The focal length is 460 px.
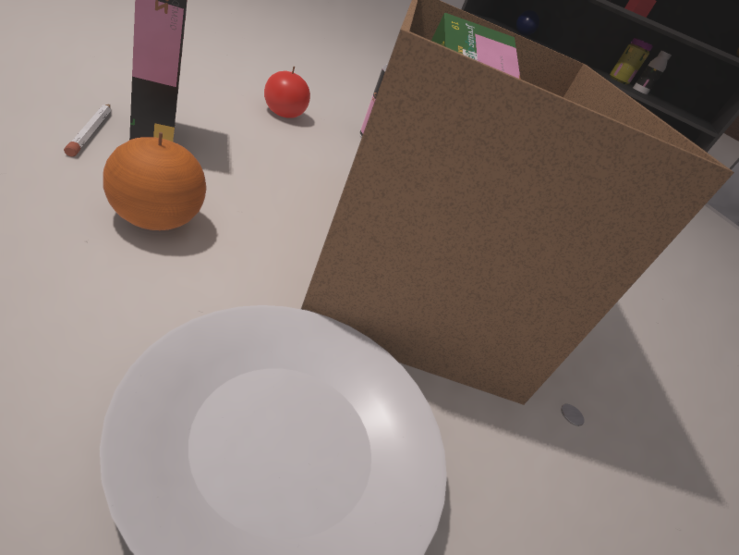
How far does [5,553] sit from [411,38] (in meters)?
0.301

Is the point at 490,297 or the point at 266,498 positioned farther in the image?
the point at 490,297

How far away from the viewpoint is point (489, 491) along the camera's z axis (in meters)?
0.305

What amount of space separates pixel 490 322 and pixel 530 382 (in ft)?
0.235

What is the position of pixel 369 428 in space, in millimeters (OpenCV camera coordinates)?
(0, 100, 304)

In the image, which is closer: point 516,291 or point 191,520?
point 191,520

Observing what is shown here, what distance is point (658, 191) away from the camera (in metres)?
0.265

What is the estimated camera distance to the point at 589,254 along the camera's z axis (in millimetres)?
294

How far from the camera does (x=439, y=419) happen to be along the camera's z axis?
337mm

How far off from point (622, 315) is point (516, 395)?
0.273 metres

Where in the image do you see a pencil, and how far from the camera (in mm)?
(87, 131), 448 mm

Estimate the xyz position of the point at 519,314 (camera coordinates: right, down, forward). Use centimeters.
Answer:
(10.7, 2.7, 32.7)

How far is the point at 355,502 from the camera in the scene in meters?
0.263

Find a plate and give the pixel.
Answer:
[272,442]

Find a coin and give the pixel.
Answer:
(572, 414)

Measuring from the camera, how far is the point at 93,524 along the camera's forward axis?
21.5cm

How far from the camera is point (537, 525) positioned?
29.7 cm

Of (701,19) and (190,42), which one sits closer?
(190,42)

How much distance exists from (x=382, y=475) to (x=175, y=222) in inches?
9.82

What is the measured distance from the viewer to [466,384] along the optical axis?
0.374 m
